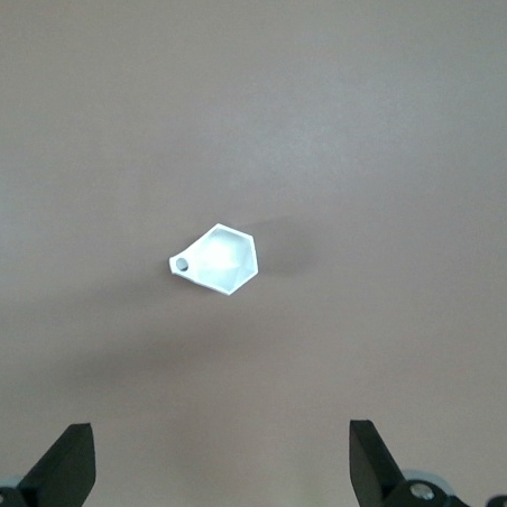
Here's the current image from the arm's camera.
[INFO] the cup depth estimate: 63.0 cm
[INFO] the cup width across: 10.8 cm
